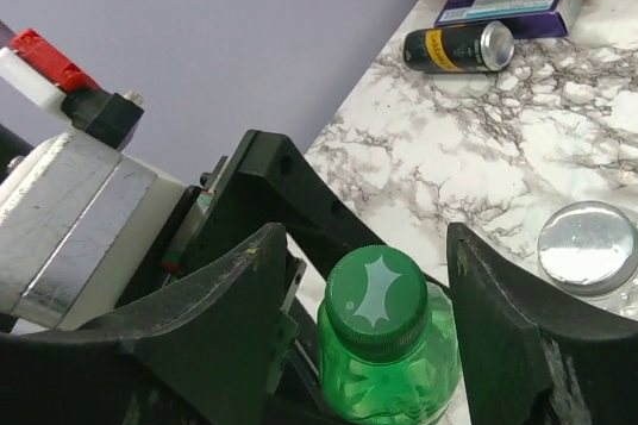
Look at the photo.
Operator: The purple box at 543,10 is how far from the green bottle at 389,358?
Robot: about 47.2 cm
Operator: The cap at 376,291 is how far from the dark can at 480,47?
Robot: about 44.9 cm
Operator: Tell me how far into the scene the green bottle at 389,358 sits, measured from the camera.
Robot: about 13.6 cm
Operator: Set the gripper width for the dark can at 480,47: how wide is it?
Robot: about 5.3 cm
